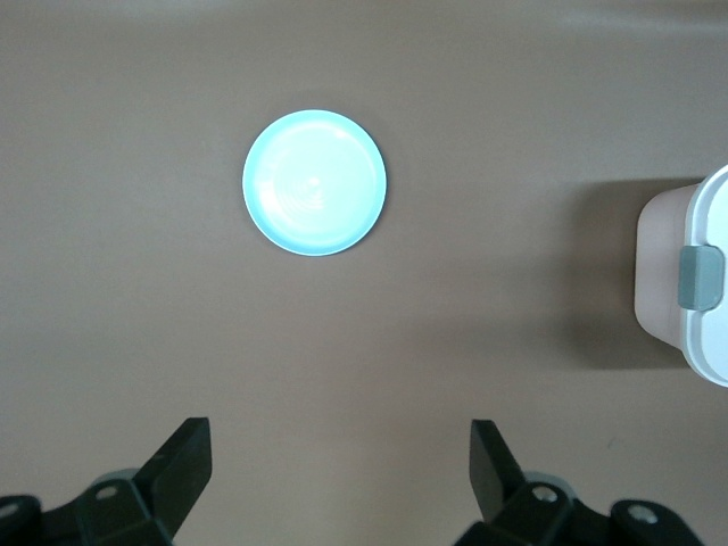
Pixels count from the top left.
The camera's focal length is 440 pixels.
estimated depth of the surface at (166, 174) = 59 centimeters
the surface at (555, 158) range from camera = 58 centimeters
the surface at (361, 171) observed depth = 58 centimeters
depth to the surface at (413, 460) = 63 centimeters
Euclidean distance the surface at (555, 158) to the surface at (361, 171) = 26 centimeters
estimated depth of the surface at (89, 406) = 63 centimeters
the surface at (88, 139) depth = 58 centimeters
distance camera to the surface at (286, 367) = 62 centimeters
